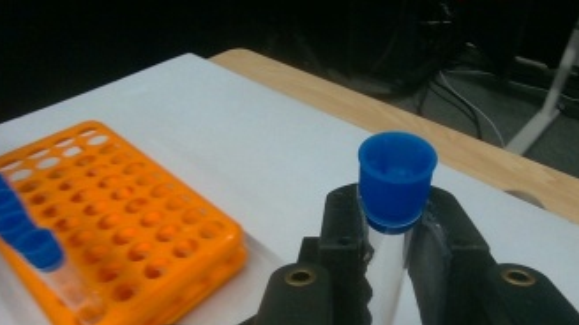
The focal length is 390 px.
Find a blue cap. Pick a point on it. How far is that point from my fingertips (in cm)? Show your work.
Where the fingertips would meet: at (379, 219), depth ≈ 11.2 cm
Blue cap: at (398, 158), depth ≈ 7.4 cm
Forward = object depth - fingertip depth = 7.4 - 11.2 = -3.8 cm
Right of the fingertips ≈ 0.1 cm
Down from the fingertips ≈ -1.4 cm
Distance = √(forward² + right² + down²) = √((-3.8)² + 0.1² + (-1.4)²) = 4.1 cm
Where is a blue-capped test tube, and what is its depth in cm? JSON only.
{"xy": [39, 246], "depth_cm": 18.6}
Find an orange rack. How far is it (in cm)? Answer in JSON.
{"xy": [152, 246], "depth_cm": 27.2}
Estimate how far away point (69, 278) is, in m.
0.20
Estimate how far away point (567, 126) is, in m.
1.60
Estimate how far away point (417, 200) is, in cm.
7.5
